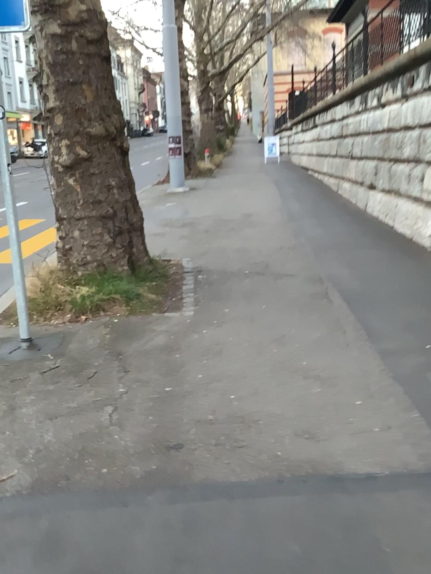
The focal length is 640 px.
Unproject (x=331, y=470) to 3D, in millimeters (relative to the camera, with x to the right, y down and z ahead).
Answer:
(504, 800, 2814)

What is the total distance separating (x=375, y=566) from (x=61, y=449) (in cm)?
166

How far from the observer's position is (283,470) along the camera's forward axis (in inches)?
112

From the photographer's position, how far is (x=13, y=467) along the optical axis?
3055 mm

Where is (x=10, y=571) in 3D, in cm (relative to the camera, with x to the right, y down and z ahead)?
(-73, 102, 228)

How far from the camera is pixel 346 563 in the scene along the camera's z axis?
2.21m

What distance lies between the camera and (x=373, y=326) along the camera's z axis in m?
4.62

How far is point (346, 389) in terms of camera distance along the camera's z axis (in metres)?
3.64

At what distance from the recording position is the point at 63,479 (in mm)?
2921

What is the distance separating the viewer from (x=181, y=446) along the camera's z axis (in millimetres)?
3148

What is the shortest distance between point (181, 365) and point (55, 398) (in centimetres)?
86

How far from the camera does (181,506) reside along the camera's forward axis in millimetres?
2634

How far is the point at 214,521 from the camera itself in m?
2.51

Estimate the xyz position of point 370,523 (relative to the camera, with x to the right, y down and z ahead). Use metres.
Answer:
(0.58, 0.88, 2.41)
